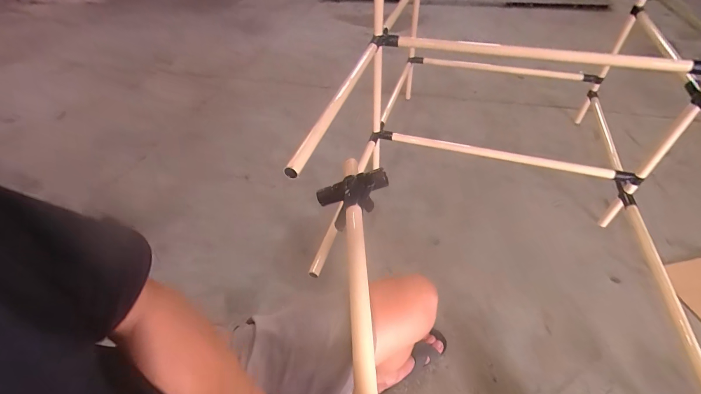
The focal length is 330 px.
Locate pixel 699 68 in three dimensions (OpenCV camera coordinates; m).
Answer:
(0.834, -0.309, 0.788)

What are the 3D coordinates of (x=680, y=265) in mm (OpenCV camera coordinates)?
(1046, 219, 1045)

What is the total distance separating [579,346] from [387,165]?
2.793 ft

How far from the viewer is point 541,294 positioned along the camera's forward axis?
101.7cm

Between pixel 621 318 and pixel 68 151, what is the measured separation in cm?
217.4

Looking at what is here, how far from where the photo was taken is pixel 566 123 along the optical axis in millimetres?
1570

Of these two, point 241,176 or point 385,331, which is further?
point 241,176

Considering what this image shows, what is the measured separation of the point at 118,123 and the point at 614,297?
6.645 feet

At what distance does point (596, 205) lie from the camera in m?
1.21

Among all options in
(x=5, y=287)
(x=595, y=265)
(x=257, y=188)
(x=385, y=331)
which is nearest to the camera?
(x=5, y=287)

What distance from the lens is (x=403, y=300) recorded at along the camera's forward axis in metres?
0.47

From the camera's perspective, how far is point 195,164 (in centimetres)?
142.1

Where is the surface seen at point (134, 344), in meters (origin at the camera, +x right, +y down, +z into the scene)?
(-0.220, 0.151, 0.336)

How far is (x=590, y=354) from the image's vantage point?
873 mm

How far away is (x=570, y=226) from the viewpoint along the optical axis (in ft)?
3.94

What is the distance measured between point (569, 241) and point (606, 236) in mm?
120

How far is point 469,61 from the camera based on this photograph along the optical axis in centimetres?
158.1

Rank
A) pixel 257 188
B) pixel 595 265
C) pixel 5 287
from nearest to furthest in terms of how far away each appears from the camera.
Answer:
1. pixel 5 287
2. pixel 595 265
3. pixel 257 188

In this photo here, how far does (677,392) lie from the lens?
2.576ft

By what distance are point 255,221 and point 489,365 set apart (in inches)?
35.05

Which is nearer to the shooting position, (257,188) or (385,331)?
(385,331)

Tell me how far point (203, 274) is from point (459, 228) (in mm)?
937

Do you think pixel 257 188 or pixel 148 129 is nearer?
pixel 257 188
